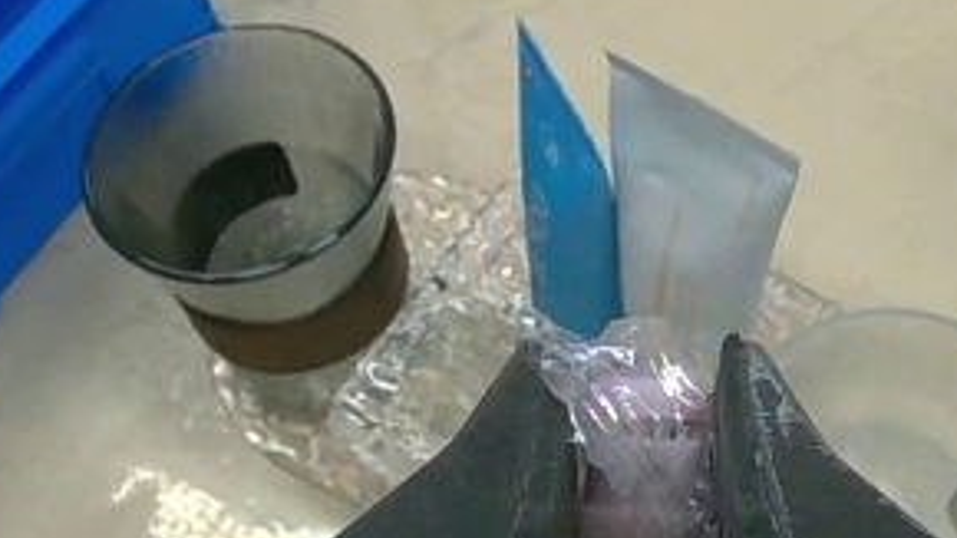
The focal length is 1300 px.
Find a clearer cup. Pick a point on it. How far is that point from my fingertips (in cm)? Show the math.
Where the fingertips would meet: pixel (650, 371), depth ≈ 14.9 cm
Clearer cup: pixel (245, 146), depth ≈ 39.1 cm
Forward = object depth - fingertip depth = 39.1 - 14.9 = 24.2 cm
Right of the fingertips ≈ -12.4 cm
Down from the fingertips ≈ -3.8 cm
Straight-line distance = √(forward² + right² + down²) = √(24.2² + (-12.4)² + (-3.8)²) = 27.5 cm
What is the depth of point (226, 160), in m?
0.39
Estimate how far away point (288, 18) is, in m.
0.51
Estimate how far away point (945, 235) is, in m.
0.46
